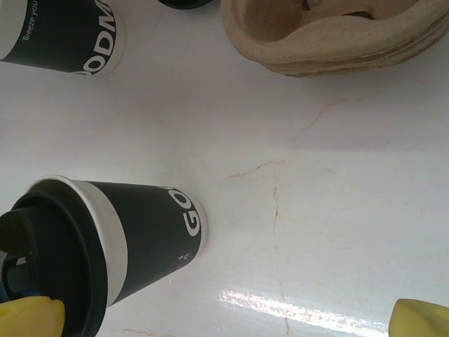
Between saying the black lid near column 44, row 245 is on the photo's right and saying it is on the photo's left, which is accurate, the first or the second?
[A] the first
[B] the second
[B] the second
To close the horizontal gap between the cup and the gripper by moving only the cup, should it be shifted right or left?
[A] right
[B] left
[A] right
Should a rope on the black lid be pulled rightwards to centre it in the frame?
[A] no
[B] yes
[B] yes
Compared with the right side of the image, does the left side show more or less of the cup?
[A] more
[B] less
[A] more
